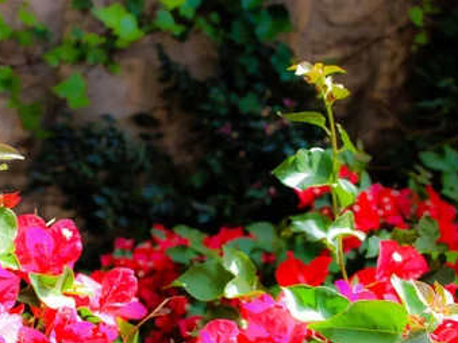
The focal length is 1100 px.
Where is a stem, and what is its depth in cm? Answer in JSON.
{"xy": [335, 178], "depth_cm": 95.7}
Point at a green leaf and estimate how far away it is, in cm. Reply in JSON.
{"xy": [365, 326], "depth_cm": 74.1}
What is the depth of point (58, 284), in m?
0.832
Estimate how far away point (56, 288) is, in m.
0.832
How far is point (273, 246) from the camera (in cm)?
134.4
